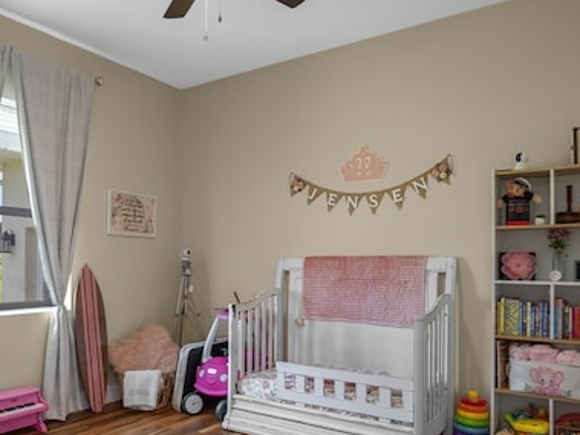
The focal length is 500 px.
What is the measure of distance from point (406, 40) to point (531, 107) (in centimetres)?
92

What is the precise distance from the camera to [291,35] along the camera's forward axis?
3627 mm

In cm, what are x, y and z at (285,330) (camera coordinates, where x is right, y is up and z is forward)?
(-4, -85, 377)

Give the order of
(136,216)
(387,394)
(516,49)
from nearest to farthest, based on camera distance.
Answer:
1. (387,394)
2. (516,49)
3. (136,216)

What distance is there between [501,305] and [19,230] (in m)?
3.03

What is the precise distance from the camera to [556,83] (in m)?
3.16

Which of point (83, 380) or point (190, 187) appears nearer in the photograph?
point (83, 380)

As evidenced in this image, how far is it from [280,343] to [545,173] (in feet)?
6.52

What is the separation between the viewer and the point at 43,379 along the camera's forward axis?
313 centimetres

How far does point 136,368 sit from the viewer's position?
11.6ft

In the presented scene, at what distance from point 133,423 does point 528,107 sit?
3126mm

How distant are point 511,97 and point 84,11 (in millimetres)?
2645

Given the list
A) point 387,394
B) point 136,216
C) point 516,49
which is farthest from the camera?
point 136,216

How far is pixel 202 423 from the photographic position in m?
3.25

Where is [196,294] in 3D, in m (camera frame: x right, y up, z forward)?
(-0.82, -0.68, 4.29)

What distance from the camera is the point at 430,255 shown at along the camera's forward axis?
3.39 meters

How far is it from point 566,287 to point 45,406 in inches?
124

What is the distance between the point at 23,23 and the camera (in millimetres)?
3193

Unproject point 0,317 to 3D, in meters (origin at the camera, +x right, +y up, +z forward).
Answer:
(-1.83, -0.63, 2.94)

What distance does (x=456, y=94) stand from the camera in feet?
11.2

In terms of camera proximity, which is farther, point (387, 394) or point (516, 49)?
point (516, 49)

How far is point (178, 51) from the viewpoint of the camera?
12.4ft
